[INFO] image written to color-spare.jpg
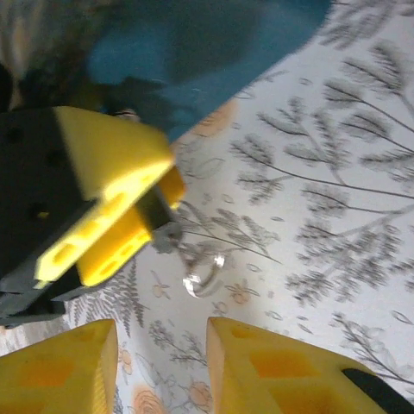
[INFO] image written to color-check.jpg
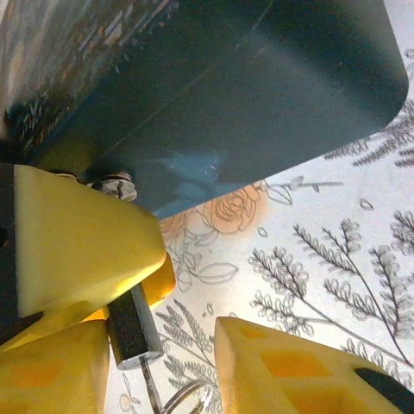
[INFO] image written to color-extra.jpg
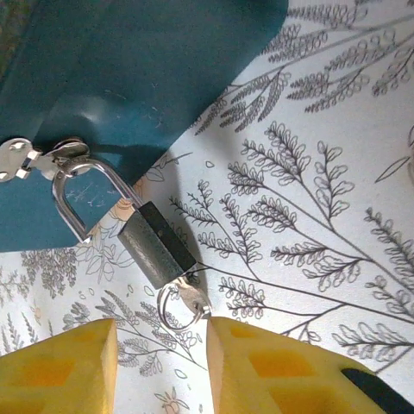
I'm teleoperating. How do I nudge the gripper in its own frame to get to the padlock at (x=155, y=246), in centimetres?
0.2 left, 0.6 up, 3.7 forward
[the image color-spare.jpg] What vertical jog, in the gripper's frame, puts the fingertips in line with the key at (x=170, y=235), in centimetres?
1.0 up
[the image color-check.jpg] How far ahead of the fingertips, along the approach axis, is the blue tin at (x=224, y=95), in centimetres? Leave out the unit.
1.1
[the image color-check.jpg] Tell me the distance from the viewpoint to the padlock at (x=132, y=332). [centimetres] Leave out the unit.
8.5
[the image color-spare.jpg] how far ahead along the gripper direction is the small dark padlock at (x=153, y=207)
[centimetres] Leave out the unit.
4.1
